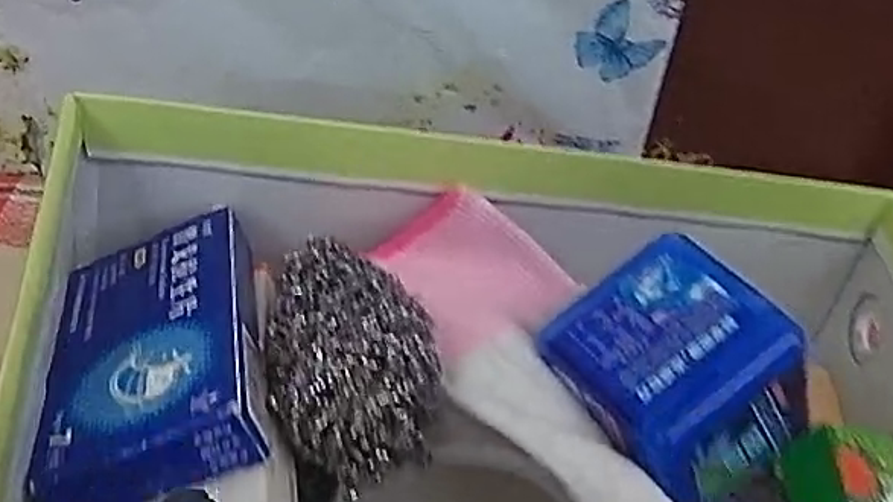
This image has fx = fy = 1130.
### How wide must the gripper open to fit around the blue mint box at column 682, row 359?
6.8 centimetres.

### The blue mint box at column 682, row 359 is how far from the camera?
28.9 centimetres.

